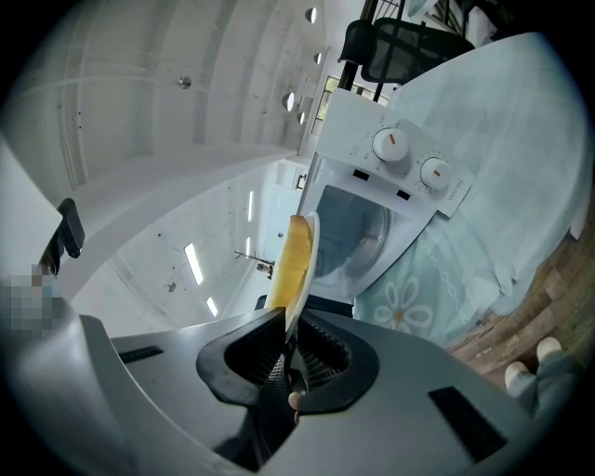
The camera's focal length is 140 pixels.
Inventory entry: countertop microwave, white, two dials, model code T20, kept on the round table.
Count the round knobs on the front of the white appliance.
Two knobs
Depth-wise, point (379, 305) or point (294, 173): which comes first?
Point (379, 305).
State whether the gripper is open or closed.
Closed, gripping a plate
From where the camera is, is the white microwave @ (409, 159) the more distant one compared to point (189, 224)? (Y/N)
N.
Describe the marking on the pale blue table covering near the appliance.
It has a white flower outline with rounded petals.
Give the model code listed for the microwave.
T20
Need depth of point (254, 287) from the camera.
About 5.09 m.
